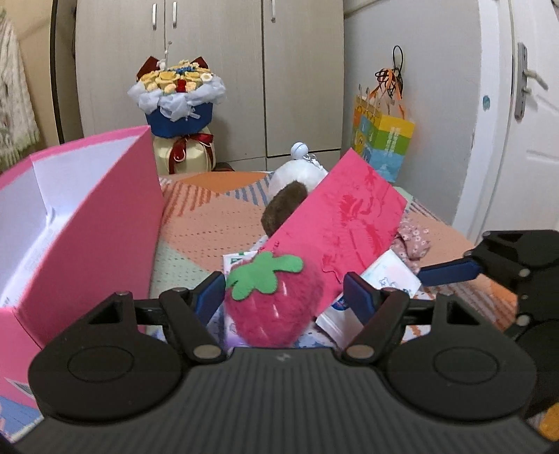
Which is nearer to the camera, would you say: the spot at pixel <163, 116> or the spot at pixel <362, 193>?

Looks like the spot at pixel <362, 193>.

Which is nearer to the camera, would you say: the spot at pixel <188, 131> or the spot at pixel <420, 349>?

Looks like the spot at pixel <420, 349>.

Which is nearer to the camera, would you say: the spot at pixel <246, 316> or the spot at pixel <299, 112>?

Looks like the spot at pixel <246, 316>.

